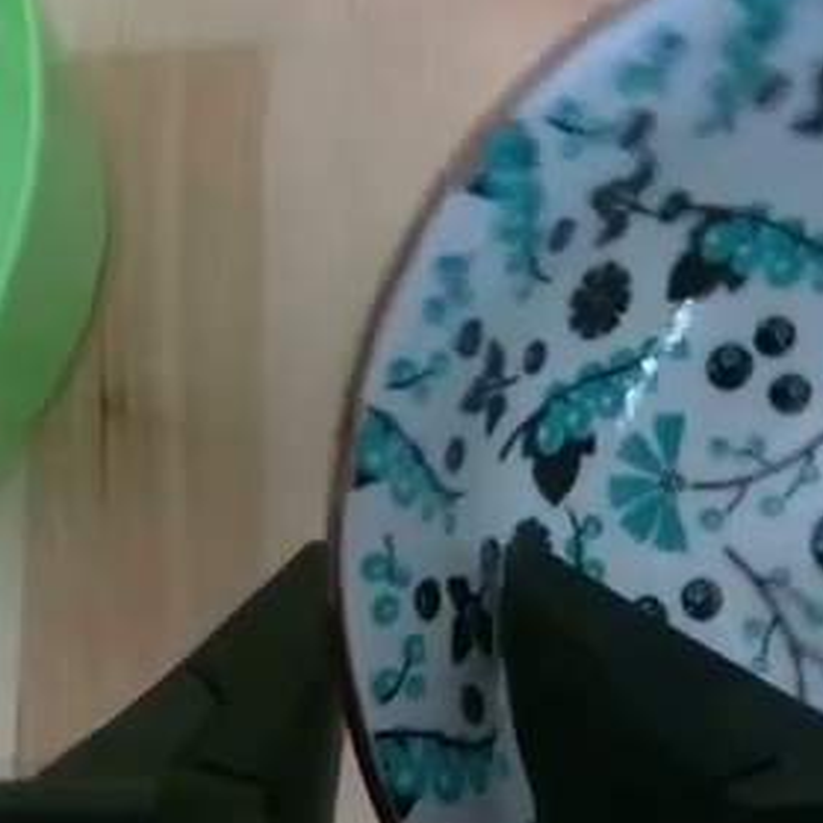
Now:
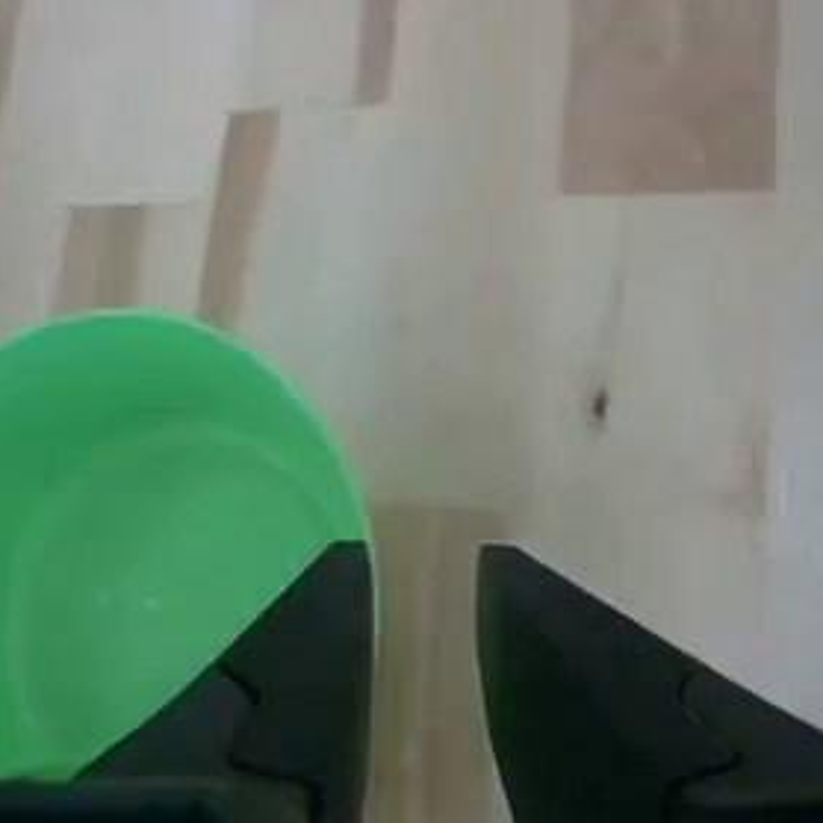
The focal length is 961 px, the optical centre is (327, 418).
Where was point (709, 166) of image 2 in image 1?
out of view
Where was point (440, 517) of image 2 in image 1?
[186, 65]
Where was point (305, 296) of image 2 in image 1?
out of view
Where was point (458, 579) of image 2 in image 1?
[213, 145]
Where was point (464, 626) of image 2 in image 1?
[225, 205]
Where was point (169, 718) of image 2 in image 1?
on the gripper
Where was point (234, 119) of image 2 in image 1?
out of view
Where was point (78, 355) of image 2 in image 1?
out of view
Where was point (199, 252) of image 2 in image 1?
out of view
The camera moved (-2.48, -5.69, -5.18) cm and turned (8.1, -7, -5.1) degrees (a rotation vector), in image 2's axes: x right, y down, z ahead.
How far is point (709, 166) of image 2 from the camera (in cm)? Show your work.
Same point in image 1: out of view, so can't triangulate
Depth by eye: about 21.3 cm
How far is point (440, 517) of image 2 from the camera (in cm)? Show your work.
Same point in image 1: (186, 65)
Lens distortion: small
Without the rotation = (186, 65) rotated by (-8.1, 7, 5.1) degrees = (332, 209)
Disparity in y = 209 - 517 = -308 px
Pixels from centre = 209 - 418 = -209 px
Depth = (focal length * move down - pixels from centre * move ahead) / disparity = (961 * (-5.69) - (-209) * (-5.18)) / (-308) = (-5468.09 - 1082.62) / (-308) = -6550.71 / (-308) = 21.3 cm
